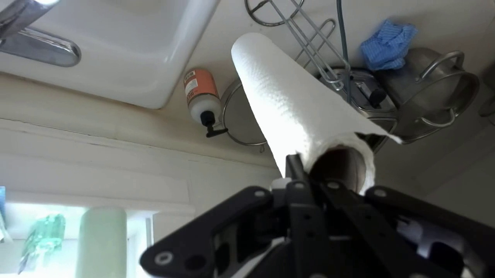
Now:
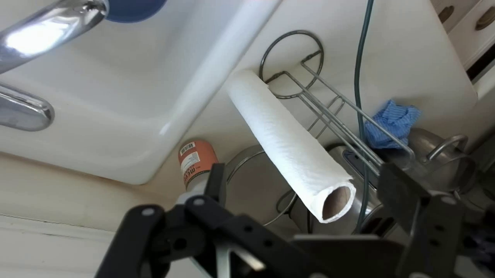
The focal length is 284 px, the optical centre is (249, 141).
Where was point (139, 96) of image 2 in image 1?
[144, 33]
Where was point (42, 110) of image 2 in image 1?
[71, 49]
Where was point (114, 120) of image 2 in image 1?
[126, 55]
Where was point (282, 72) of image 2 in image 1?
[267, 1]
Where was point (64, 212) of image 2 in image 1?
[101, 128]
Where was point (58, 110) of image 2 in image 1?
[83, 48]
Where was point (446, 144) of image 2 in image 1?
[438, 62]
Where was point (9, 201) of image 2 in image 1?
[62, 120]
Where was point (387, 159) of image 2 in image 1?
[384, 81]
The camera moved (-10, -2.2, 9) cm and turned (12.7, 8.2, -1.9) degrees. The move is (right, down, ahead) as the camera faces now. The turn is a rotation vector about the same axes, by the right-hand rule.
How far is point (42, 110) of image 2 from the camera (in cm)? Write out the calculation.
In image 1: (71, 49)
Lens distortion: small
Corrected for the turn = (71, 49) rotated by (-12.7, -8.2, 1.9) degrees = (22, 102)
Shift in x = 22 - 42 = -20 px
Pixels from centre = 22 - 249 = -227 px
Depth = (focal length * move right - pixels from centre * move ahead) / shift = (284 * (-10) - (-227) * 9) / (-20) = (-2840 - (-2043)) / (-20) = -797 / (-20) = 39.9 cm
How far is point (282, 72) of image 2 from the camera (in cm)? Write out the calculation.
In image 1: (267, 1)
Lens distortion: small
Corrected for the turn = (267, 1) rotated by (-12.7, -8.2, 1.9) degrees = (230, 73)
Shift in x = 230 - 282 = -52 px
Pixels from centre = 230 - 249 = -19 px
Depth = (focal length * move right - pixels from centre * move ahead) / shift = (284 * (-10) - (-19) * 9) / (-52) = (-2840 - (-171)) / (-52) = -2669 / (-52) = 51.3 cm
